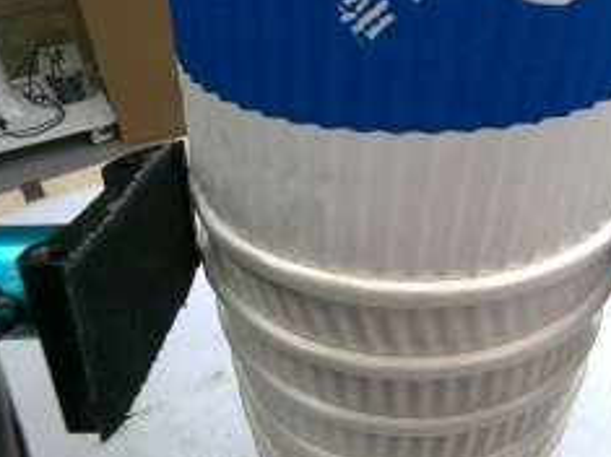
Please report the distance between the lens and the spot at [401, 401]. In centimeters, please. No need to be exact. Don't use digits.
eight centimetres

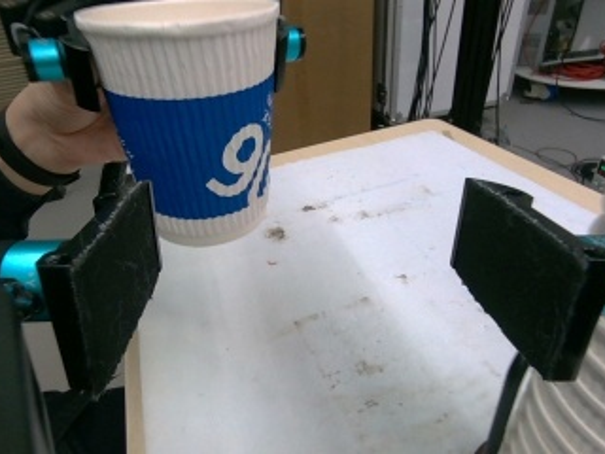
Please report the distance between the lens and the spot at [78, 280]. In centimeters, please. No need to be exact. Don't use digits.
seven centimetres

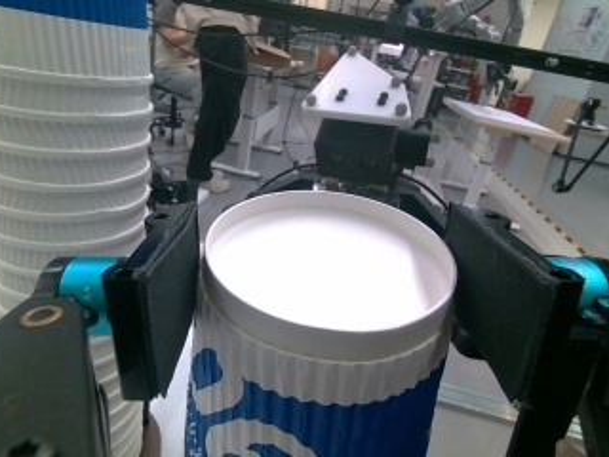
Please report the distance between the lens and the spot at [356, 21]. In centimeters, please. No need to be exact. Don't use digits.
ninety-four centimetres

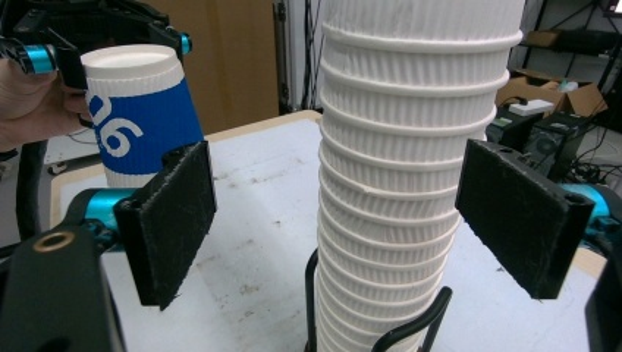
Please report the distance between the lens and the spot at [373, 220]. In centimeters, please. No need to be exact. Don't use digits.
fourteen centimetres

